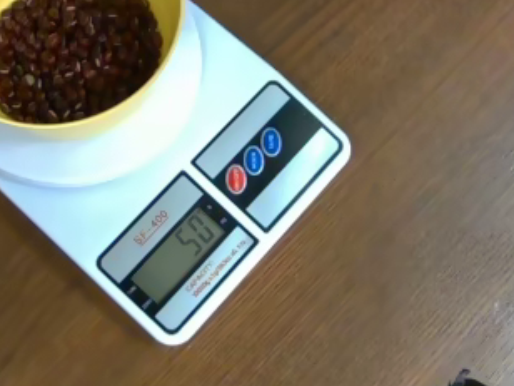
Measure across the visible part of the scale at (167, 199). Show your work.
Real size ≈ 15.1 cm
Opposite edges: (45, 232), (229, 33)
Size in the image = sqrt((229 - 45)^2 + (232 - 33)^2) = 271 px
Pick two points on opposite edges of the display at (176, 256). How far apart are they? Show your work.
Real size ≈ 5.1 cm
Opposite edges: (144, 292), (211, 219)
Size in the image = sqrt((211 - 144)^2 + (292 - 219)^2) = 99 px
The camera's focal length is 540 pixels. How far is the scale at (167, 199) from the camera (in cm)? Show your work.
Distance = focal length * real size / size in the image = 540 * 15.1 / 271 = 30.1 cm
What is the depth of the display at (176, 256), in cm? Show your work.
Distance = focal length * real size / size in the image = 540 * 5.1 / 99 = 27.8 cm
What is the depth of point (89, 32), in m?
0.28
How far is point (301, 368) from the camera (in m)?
0.29
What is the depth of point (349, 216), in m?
0.31
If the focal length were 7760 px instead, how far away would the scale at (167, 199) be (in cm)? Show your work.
Distance = focal length * real size / size in the image = 7760 * 15.1 / 271 = 432.4 cm
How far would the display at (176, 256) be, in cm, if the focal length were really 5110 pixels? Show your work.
Distance = focal length * real size / size in the image = 5110 * 5.1 / 99 = 263.2 cm
